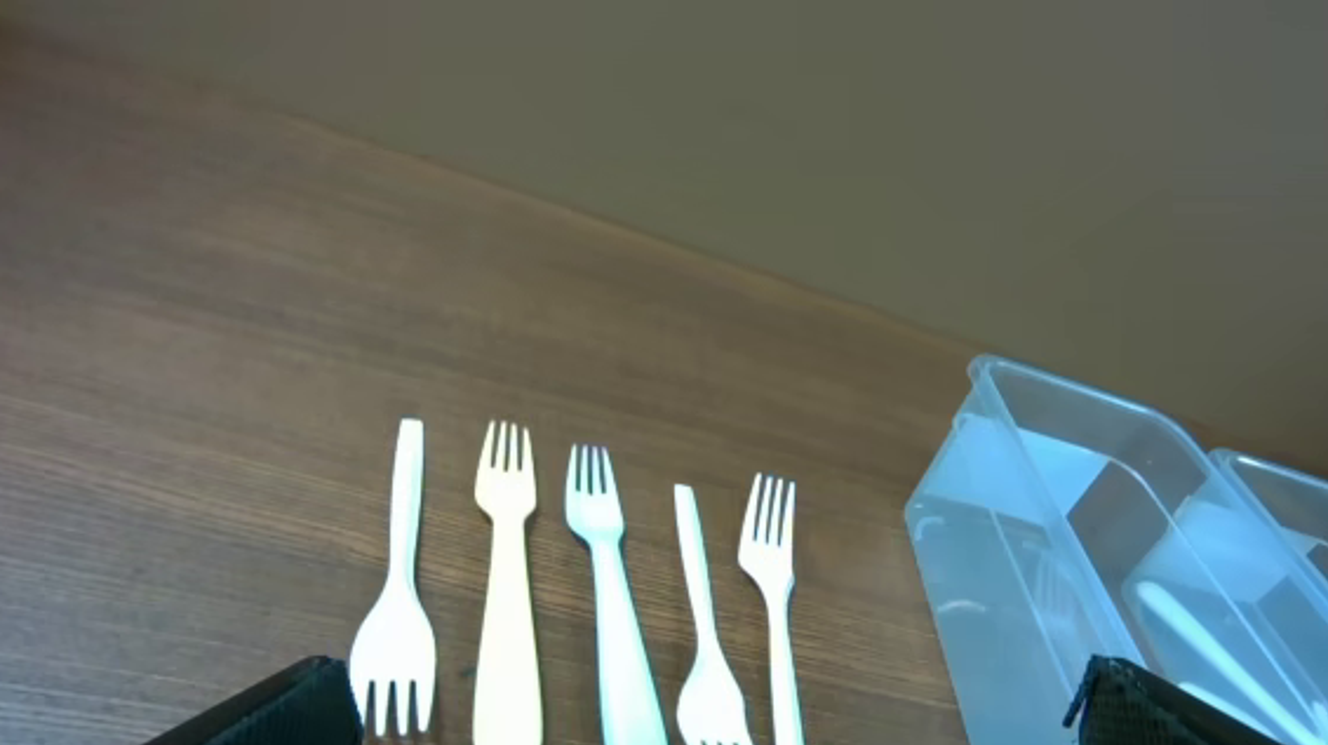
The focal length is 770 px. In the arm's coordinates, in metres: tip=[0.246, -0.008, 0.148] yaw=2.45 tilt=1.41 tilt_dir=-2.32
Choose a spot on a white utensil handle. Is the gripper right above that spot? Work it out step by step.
White utensil handle: at (511, 706)
Spot straight below the gripper: below the image
Gap right in the image ≈ -0.018 m
Gap up in the image ≈ 0.094 m
Image right, in the arm's axes = (cos(yaw), sin(yaw)) = (cos(2.45), sin(2.45)) = (-0.770, 0.638)
Image up, in the arm's axes = (-sin(yaw), cos(yaw)) = (-0.638, -0.770)
Move = gap right * image right + gap up * image up = -0.018 * (-0.770, 0.638) + 0.094 * (-0.638, -0.770) = (-0.046, -0.084) m
Goal = tip + move = (0.246, -0.008) + (-0.046, -0.084) = (0.200, -0.092) m
Distance to move = sqrt((-0.046)^2 + (-0.084)^2) = 0.096 m
Lined up (within 0.02 m)? 0.096 >= 0.02, so no
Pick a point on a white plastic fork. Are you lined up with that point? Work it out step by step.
White plastic fork: at (396, 635)
Spot straight below the gripper: below the image
Gap right in the image ≈ -0.061 m
Gap up in the image ≈ 0.110 m
Image right, in the arm's axes = (cos(yaw), sin(yaw)) = (cos(2.45), sin(2.45)) = (-0.770, 0.638)
Image up, in the arm's axes = (-sin(yaw), cos(yaw)) = (-0.638, -0.770)
Move = gap right * image right + gap up * image up = -0.061 * (-0.770, 0.638) + 0.110 * (-0.638, -0.770) = (-0.023, -0.124) m
Goal = tip + move = (0.246, -0.008) + (-0.023, -0.124) = (0.223, -0.132) m
Distance to move = sqrt((-0.023)^2 + (-0.124)^2) = 0.126 m
Lined up (within 0.02 m)? 0.126 >= 0.02, so no
